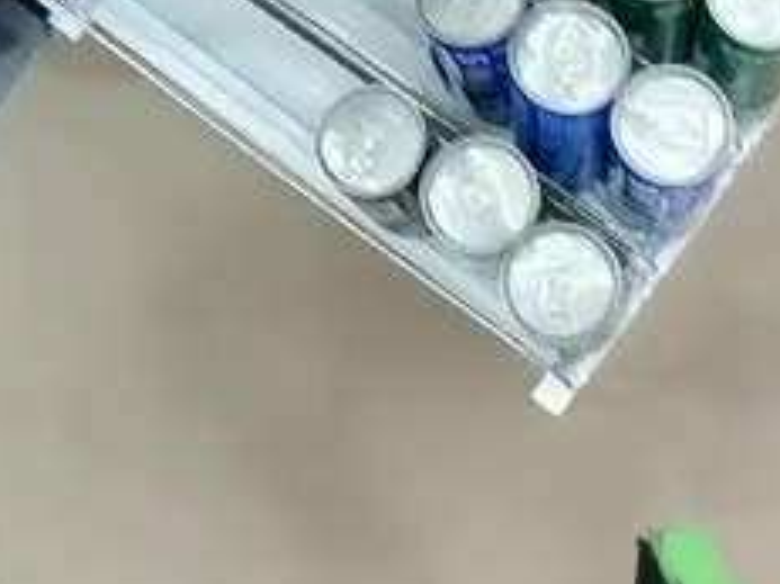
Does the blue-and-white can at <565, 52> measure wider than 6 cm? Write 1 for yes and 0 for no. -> 0
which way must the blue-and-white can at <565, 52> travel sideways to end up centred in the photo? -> left
